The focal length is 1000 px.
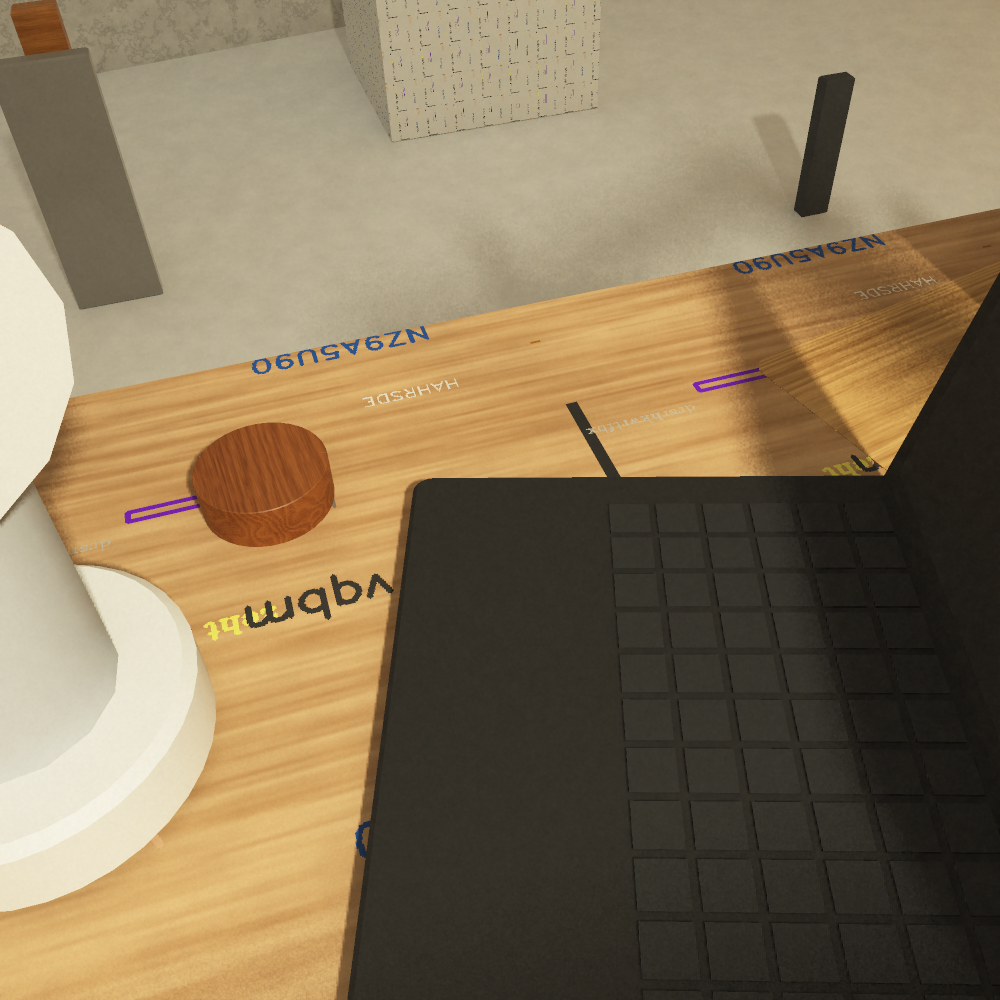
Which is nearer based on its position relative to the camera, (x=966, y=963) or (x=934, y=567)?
(x=966, y=963)

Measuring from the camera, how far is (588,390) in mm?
486

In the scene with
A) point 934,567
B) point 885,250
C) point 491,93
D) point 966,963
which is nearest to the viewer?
point 966,963

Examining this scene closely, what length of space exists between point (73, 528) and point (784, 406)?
1.064ft

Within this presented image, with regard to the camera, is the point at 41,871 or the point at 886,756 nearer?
the point at 41,871

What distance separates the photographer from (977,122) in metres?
2.441

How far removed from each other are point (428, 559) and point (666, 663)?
101 mm

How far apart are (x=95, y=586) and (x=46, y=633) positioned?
0.075 metres

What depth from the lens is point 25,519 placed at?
0.887 ft

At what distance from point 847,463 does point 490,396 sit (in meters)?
0.167

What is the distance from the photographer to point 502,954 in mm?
285

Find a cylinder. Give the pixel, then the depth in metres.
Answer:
(264, 484), 0.416 metres

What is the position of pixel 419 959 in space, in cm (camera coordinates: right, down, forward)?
(-2.3, 13.0, 28.5)

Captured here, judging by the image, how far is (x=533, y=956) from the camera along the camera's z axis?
11.19 inches

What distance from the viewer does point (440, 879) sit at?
30.1 centimetres

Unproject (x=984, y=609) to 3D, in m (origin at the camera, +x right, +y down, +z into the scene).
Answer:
(0.162, 0.037, 0.336)

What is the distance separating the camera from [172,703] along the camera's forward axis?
322mm

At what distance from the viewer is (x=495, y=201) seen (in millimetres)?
2242
